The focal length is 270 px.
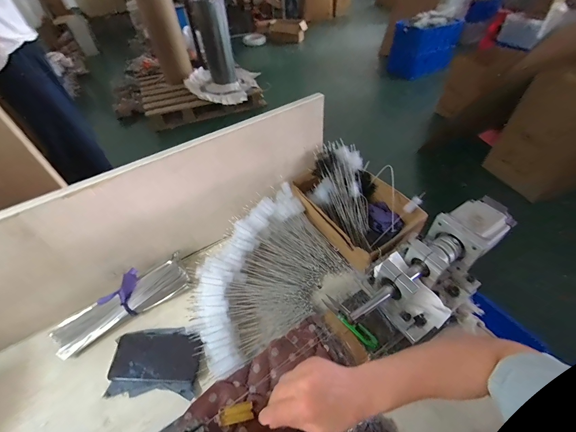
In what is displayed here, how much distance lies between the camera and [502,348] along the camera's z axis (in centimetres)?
33.5

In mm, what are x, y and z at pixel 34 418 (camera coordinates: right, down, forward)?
(-430, 343, 454)

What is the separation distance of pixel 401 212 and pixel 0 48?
1.772m

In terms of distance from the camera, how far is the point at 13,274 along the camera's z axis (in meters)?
0.462

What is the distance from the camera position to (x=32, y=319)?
528mm

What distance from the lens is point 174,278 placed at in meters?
0.569

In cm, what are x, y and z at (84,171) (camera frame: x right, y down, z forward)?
(-120.9, -26.6, 159.1)

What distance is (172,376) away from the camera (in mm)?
478

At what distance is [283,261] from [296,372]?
29.3cm

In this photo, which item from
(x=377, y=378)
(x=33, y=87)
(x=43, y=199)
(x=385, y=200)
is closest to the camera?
(x=377, y=378)

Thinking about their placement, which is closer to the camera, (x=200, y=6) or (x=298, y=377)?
(x=298, y=377)

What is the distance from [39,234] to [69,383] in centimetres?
28.0

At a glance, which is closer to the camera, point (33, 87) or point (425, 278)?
point (425, 278)

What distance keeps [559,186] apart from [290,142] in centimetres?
128.7

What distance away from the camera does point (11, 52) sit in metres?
1.202

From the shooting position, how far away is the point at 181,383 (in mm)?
469

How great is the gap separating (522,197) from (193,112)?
2658 millimetres

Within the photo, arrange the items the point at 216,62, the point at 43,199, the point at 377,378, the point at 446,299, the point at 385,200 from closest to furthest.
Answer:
the point at 377,378 → the point at 43,199 → the point at 446,299 → the point at 385,200 → the point at 216,62

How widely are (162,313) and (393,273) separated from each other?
469mm

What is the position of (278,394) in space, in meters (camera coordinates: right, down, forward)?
(-0.011, 0.211, 0.317)

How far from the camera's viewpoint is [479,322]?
0.508 metres

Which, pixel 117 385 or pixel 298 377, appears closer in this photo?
pixel 298 377

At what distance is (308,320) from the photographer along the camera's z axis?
48.2cm
